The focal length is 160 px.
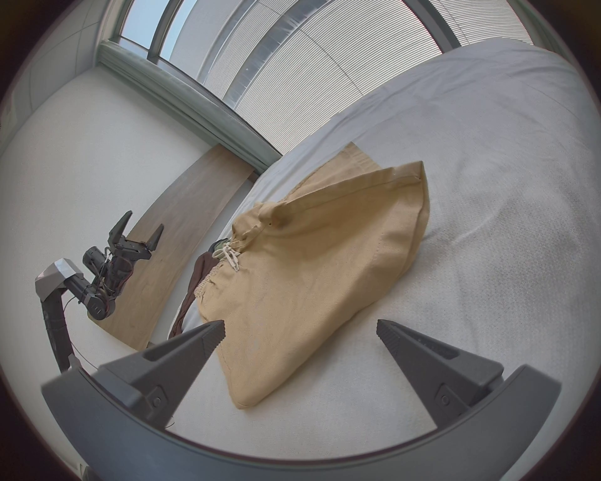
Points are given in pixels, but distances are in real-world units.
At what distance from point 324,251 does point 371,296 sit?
0.08 meters

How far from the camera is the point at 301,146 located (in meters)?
0.83

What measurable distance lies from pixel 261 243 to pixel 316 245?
16.6cm

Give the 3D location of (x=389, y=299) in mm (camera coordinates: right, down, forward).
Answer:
(65, 42, 104)

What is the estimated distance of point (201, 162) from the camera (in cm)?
102.7

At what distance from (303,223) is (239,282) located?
0.21 meters

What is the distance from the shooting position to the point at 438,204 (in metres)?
0.11

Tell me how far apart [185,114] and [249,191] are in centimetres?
86.6

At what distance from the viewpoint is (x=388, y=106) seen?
30.1 cm

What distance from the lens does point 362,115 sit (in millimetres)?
403

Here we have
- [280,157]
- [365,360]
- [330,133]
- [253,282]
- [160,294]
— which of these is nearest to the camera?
[365,360]

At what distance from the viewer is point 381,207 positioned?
0.404 ft

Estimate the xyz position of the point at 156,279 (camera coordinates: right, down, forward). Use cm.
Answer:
(-78.2, 20.9, 69.3)

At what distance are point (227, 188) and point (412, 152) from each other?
1.20 m

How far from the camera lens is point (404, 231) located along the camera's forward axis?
9.2 cm

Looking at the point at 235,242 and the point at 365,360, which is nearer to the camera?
the point at 365,360

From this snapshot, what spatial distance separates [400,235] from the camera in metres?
0.09

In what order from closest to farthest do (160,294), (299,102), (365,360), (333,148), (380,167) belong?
(365,360), (380,167), (333,148), (160,294), (299,102)

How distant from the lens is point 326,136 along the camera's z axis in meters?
0.52

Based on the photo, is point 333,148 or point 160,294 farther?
point 160,294

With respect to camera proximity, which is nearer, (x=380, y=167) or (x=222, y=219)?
(x=380, y=167)

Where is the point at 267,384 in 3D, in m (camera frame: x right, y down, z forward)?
(-0.030, 0.134, 0.119)

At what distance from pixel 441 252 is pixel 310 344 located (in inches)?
4.69
